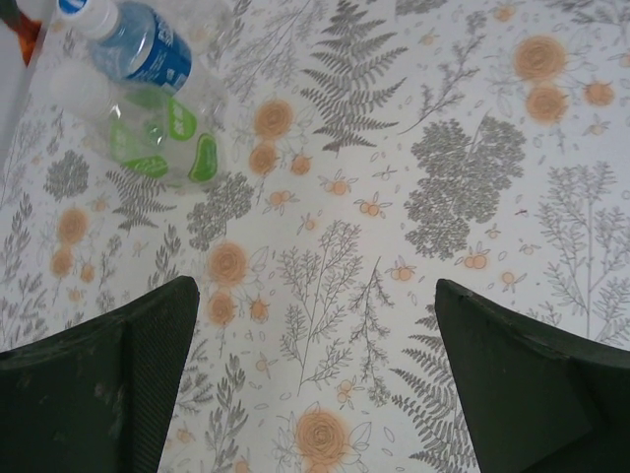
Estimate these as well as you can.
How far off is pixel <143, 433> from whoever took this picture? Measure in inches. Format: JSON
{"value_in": 4.2}
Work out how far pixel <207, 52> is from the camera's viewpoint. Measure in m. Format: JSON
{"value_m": 0.410}
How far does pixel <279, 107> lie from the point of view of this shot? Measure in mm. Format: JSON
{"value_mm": 378}
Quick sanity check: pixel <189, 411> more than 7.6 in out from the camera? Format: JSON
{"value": true}
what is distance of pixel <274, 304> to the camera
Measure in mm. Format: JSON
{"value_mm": 350}
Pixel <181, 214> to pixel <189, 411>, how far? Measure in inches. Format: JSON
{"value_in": 7.4}
